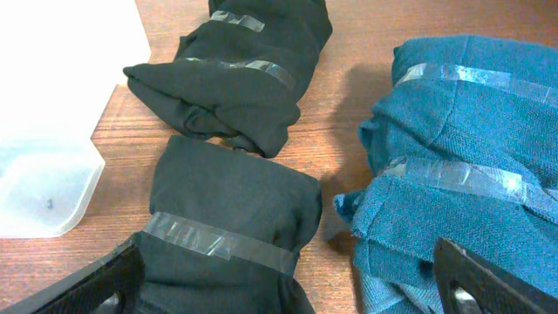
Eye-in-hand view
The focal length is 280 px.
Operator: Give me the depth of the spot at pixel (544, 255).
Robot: 4.9 in
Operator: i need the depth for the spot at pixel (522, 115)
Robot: 6.4 in
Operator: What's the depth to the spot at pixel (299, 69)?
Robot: 10.0 in
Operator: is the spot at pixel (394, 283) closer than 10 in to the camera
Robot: yes
